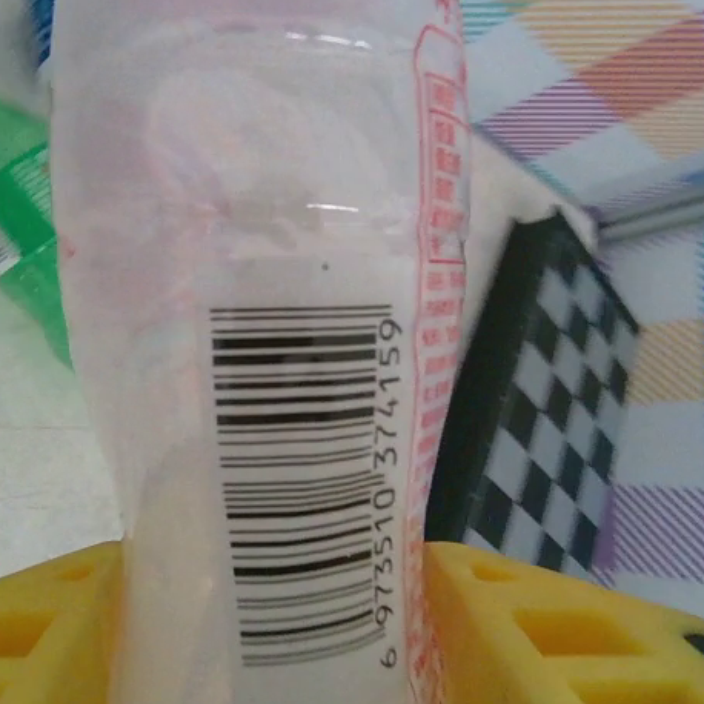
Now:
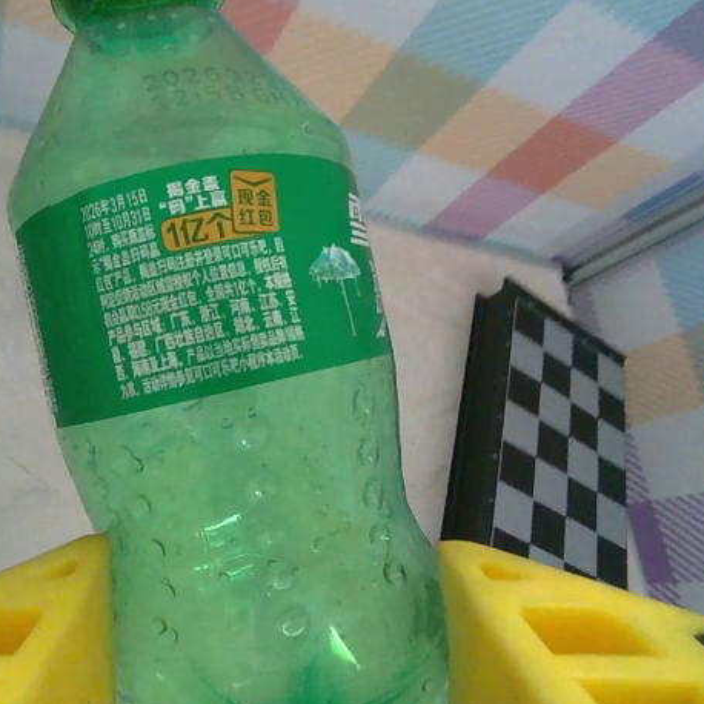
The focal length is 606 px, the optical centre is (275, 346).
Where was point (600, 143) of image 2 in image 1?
out of view
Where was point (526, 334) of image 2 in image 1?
[559, 275]
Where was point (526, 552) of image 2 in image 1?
[509, 510]
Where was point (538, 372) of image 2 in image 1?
[561, 319]
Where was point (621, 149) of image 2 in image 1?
out of view
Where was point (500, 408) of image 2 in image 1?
[516, 346]
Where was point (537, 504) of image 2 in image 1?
[530, 461]
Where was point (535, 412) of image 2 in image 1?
[550, 362]
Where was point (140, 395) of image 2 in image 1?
moved
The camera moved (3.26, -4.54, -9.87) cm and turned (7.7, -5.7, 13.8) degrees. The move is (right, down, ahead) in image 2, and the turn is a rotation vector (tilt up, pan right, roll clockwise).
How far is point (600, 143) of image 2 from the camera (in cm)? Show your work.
In image 1: out of view, so can't triangulate
Depth by eye ≈ 56.9 cm
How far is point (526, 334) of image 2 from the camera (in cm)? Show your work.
In image 1: (559, 275)
Lens distortion: small
Corrected for the turn = (559, 275) rotated by (-7.7, 5.7, -13.8) degrees = (614, 279)
Disparity in x = 614 - 526 = 88 px
Pixels from centre = 614 - 275 = 339 px
Depth = (focal length × move right - pixels from centre × move ahead) / disparity = (606 × 3.26 - 339 × (-9.87)) / 88 = (1975.56 - (-3345.93)) / 88 = 5321.49 / 88 = 60.5 cm
